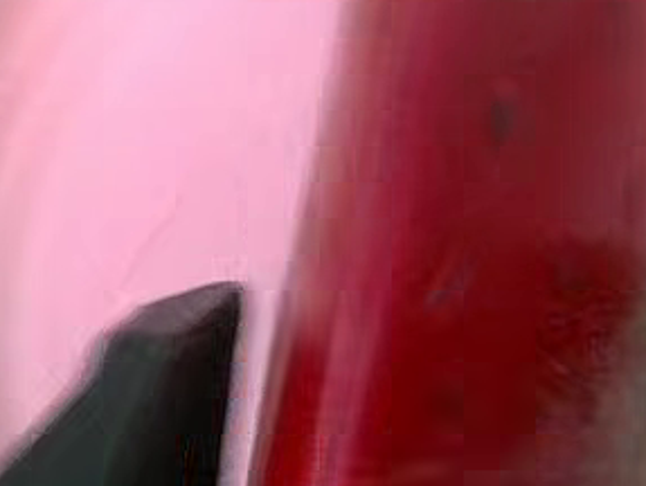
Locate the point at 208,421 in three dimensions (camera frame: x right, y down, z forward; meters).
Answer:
(-0.010, 0.016, 0.079)

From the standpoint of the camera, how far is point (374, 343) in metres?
0.072

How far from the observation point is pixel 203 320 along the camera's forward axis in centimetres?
8.1

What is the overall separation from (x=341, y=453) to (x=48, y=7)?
104 mm

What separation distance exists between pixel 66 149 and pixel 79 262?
0.019 metres

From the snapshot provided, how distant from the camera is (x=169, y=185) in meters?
0.143

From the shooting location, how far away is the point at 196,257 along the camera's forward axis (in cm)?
13.9

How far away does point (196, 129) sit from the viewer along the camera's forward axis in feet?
0.477

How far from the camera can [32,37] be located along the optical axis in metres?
0.145

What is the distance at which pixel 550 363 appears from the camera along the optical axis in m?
0.081

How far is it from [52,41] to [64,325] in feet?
0.152

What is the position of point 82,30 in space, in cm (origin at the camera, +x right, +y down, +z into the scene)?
(-3.9, -3.5, 14.8)

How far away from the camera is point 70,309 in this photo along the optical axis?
0.137m

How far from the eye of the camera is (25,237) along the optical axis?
0.139 meters

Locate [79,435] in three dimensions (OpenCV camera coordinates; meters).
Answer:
(-0.019, 0.015, 0.069)
